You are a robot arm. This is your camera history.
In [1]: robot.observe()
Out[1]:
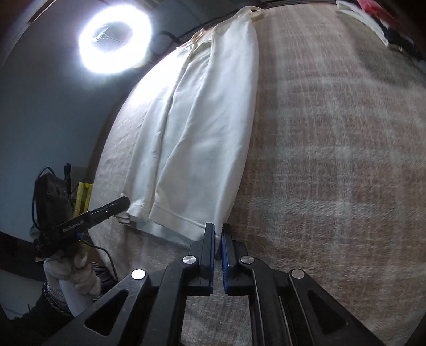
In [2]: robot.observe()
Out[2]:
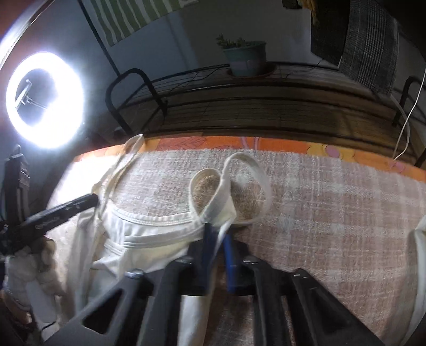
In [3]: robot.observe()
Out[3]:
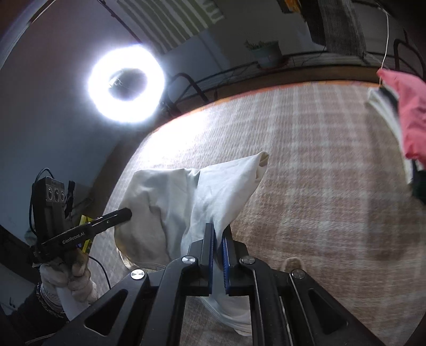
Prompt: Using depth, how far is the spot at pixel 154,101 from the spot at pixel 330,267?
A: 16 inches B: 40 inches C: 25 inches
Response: C

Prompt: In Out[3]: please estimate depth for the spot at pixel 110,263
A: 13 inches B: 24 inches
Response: A

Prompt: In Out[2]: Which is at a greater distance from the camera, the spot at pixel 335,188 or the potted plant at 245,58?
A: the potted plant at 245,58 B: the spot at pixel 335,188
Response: A

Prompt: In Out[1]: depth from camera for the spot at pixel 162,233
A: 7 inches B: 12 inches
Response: A

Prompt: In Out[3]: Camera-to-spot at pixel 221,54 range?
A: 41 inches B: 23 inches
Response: A

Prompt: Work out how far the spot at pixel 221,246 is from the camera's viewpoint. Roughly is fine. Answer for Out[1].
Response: 4 inches

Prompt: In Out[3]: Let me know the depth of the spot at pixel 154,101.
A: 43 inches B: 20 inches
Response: B

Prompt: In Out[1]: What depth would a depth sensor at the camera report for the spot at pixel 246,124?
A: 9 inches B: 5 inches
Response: B

